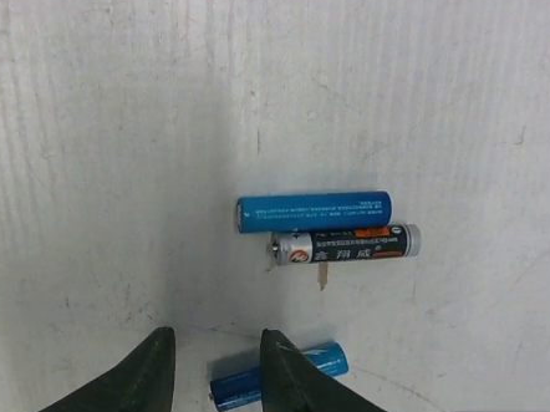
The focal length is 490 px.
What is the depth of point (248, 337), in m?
0.154
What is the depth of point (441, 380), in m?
0.168
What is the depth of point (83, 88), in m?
0.126
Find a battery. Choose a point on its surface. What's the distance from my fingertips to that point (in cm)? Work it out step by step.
Where the fingertips would meet: at (215, 341), depth ~ 14.9 cm
Battery: at (392, 240), depth ~ 13.9 cm
Forward = object depth - fingertip depth = 13.9 - 14.9 = -1.0 cm
Right of the fingertips ~ 5.1 cm
Down from the fingertips ~ -3.0 cm
Total distance = sqrt(forward**2 + right**2 + down**2) = sqrt((-1.0)**2 + 5.1**2 + (-3.0)**2) = 6.0 cm
